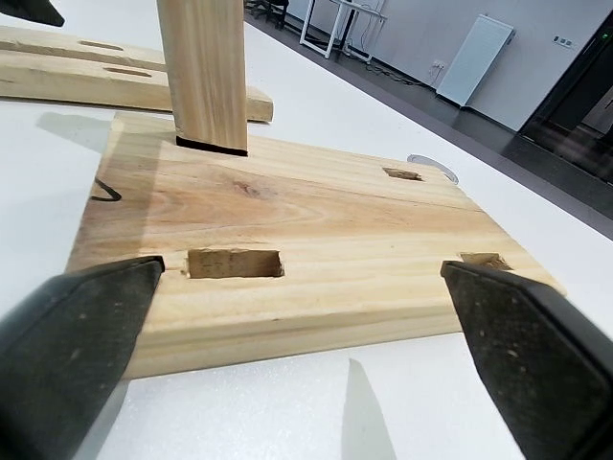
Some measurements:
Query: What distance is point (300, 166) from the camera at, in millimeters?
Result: 176 mm
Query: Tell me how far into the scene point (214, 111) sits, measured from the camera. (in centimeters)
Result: 14.9 cm
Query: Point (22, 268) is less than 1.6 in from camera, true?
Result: no
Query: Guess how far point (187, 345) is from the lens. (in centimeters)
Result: 8.9 cm
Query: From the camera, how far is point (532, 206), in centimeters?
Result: 33.2 cm
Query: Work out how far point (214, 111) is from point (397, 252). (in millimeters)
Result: 116 mm
